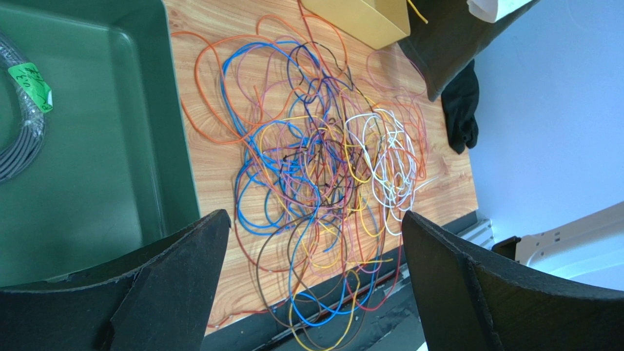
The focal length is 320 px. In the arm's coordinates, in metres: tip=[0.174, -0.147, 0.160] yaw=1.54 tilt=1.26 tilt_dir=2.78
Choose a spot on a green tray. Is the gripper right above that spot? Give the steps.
Green tray: at (100, 198)
Where the gripper would land: (182, 233)
Error right in the image ≈ -0.061 m
Error up in the image ≈ 0.021 m
Image right, in the arm's axes = (cos(yaw), sin(yaw)) = (cos(1.54), sin(1.54)) = (0.031, 1.000)
Image up, in the arm's axes = (-sin(yaw), cos(yaw)) = (-1.000, 0.031)
Move = error right · image right + error up · image up = -0.061 · (0.031, 1.000) + 0.021 · (-1.000, 0.031) = (-0.023, -0.060) m
Target = tip + move = (0.174, -0.147) + (-0.023, -0.060) = (0.151, -0.207) m
Length of the move = √((-0.023)² + (-0.060)²) = 0.064 m
Lined up (within 0.02 m)? 0.064 ≥ 0.02, so no
